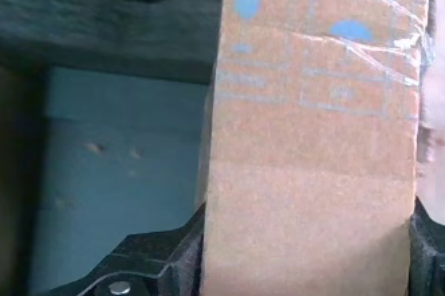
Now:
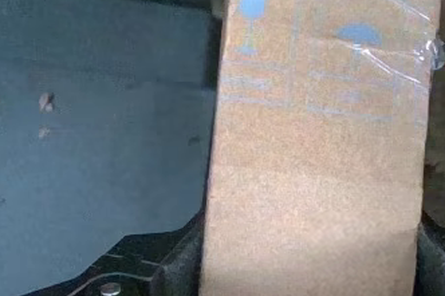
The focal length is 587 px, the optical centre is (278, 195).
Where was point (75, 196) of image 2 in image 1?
[156, 218]
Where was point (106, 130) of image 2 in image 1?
[178, 172]
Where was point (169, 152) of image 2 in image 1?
hidden
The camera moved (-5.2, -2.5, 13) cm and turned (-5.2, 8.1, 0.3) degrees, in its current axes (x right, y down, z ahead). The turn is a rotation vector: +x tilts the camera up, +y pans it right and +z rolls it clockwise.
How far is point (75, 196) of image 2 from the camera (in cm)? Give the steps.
Same point in image 1: (156, 218)
Lens distortion: small
Corrected for the turn = (156, 218) rotated by (5.2, -8.1, -0.3) degrees = (66, 165)
Disparity in y = 165 − 196 = -31 px
Pixels from centre = 165 − 195 = -30 px
Depth = (focal length × move down − pixels from centre × move ahead) ÷ disparity = (587 × (-2.5) − (-30) × 13) ÷ (-31) = (-1467.5 − (-390)) ÷ (-31) = -1077.5 ÷ (-31) = 34.8 cm
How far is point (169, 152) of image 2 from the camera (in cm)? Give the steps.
Same point in image 1: hidden, so can't triangulate
Estimated depth ≈ 35.6 cm
